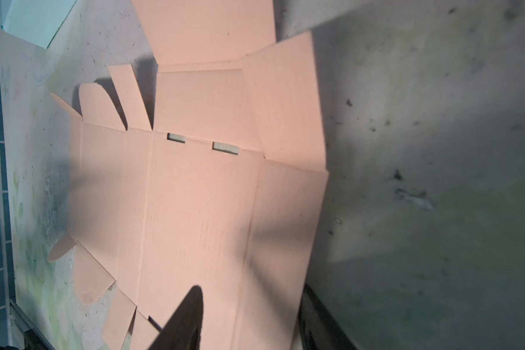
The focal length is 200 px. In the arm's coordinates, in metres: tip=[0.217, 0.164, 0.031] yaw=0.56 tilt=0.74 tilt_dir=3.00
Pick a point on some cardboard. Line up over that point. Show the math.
Cardboard: at (198, 195)
Where the gripper would land: (255, 286)
Offset right in the picture ≈ -0.043 m
Offset up in the picture ≈ 0.041 m
Picture right, in the arm's axes = (cos(yaw), sin(yaw)) = (cos(0.56), sin(0.56)) = (0.847, 0.531)
Picture up, in the arm's axes = (-sin(yaw), cos(yaw)) = (-0.531, 0.847)
Move = offset right × picture right + offset up × picture up = -0.043 × (0.847, 0.531) + 0.041 × (-0.531, 0.847) = (-0.058, 0.012) m
Goal = tip + move = (0.217, 0.164) + (-0.058, 0.012) = (0.159, 0.176) m
Distance to move = √((-0.058)² + 0.012²) = 0.059 m
Lined up to begin with (within 0.02 m)? 0.059 ≥ 0.02, so no
